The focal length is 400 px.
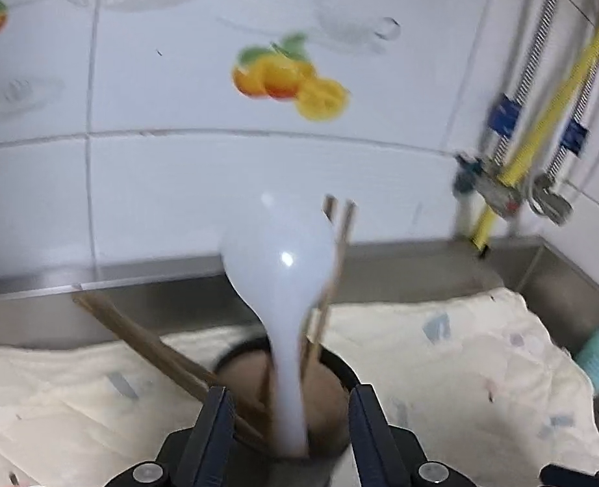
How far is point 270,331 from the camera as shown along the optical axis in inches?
10.16

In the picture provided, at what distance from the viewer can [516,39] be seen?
0.35 metres

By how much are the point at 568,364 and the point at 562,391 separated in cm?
5.1

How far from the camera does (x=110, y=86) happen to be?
23.0 centimetres

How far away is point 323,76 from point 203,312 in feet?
0.72

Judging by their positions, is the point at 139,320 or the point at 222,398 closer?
the point at 222,398

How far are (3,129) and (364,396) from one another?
0.27 meters

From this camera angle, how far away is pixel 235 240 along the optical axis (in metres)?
0.27

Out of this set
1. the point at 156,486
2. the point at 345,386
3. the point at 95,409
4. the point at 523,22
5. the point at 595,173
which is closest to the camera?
the point at 156,486

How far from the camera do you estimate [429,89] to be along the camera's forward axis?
34.5 cm

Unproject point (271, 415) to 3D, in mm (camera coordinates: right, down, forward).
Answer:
(-19, 118, 257)

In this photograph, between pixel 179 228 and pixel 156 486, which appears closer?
pixel 156 486

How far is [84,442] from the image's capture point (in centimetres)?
26.4

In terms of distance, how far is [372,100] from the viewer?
327 mm

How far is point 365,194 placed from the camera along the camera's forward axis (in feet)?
1.26

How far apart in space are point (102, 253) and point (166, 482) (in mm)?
261

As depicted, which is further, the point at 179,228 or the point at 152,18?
the point at 179,228

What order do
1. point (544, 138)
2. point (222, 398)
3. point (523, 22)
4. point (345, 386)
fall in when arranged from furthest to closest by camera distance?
point (544, 138) > point (523, 22) > point (345, 386) > point (222, 398)

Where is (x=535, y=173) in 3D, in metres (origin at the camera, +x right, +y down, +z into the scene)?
(0.307, -0.099, 0.455)

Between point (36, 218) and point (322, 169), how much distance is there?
0.780 feet

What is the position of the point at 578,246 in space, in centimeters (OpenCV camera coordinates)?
(44.9, -1.0, 53.4)

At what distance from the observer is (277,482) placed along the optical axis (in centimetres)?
21.0

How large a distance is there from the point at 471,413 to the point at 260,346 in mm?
268
